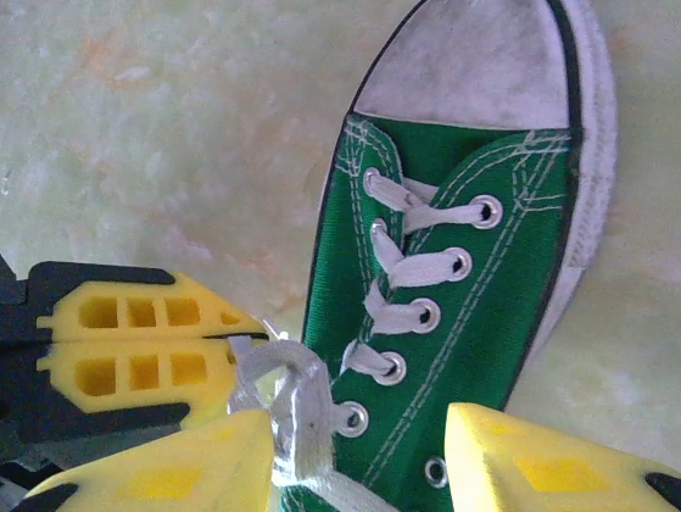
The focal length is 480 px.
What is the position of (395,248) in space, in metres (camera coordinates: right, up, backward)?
(0.016, 0.002, -0.138)

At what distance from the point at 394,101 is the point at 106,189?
206 mm

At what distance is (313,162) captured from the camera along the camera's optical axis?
0.682 ft

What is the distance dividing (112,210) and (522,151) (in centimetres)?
23.8

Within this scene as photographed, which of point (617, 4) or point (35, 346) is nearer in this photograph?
point (35, 346)

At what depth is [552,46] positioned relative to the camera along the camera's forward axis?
0.122 m

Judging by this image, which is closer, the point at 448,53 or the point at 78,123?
the point at 448,53

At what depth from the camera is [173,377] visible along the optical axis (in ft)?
0.439

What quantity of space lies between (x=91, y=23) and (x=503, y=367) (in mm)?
326

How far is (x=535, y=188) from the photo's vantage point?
0.415 feet

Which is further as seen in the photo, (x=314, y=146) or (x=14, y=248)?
(x=14, y=248)

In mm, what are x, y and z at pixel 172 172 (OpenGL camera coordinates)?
(-90, 45, -254)

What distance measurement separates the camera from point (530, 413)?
156mm

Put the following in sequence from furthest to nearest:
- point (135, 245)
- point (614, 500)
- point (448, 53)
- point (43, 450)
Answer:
point (135, 245) → point (448, 53) → point (43, 450) → point (614, 500)

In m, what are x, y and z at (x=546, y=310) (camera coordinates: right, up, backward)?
(0.058, -0.015, -0.133)

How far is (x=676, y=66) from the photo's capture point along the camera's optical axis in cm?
14.1

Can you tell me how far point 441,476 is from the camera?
0.449 feet

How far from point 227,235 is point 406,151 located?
11.7 cm

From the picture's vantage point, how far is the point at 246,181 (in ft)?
0.745

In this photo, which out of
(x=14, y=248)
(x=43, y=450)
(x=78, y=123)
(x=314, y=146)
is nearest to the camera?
(x=43, y=450)

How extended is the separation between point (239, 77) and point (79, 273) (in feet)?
0.446

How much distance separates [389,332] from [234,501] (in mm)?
68

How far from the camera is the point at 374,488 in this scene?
13.3 centimetres
